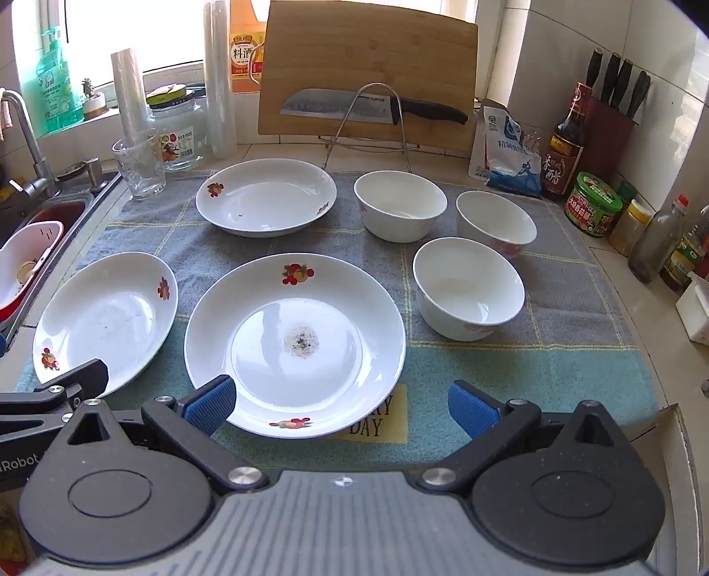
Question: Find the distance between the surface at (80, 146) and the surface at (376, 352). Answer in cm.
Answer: 79.7cm

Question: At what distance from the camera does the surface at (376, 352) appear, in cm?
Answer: The surface at (376, 352) sits about 27.9cm away.

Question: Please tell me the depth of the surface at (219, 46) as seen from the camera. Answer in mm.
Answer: 382mm or so.

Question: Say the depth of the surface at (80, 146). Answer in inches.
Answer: Roughly 20.5in.

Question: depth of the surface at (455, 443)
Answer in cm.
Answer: About 24.1cm.

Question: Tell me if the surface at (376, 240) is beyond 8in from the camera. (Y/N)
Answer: Y

